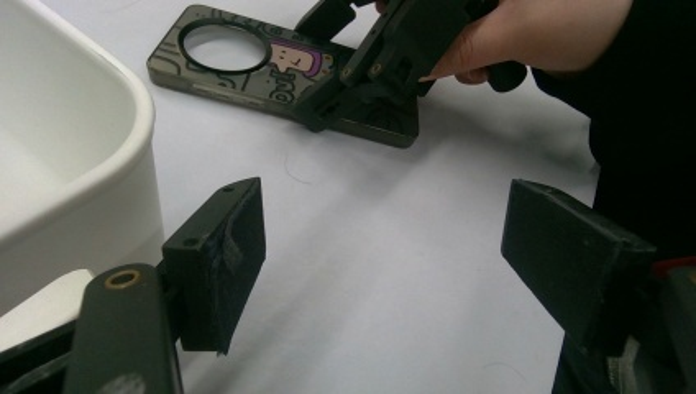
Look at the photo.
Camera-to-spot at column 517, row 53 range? 194 mm
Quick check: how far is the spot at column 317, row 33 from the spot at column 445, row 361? 225 mm
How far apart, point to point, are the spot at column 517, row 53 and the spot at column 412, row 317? 151 mm
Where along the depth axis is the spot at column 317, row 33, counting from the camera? 256 mm
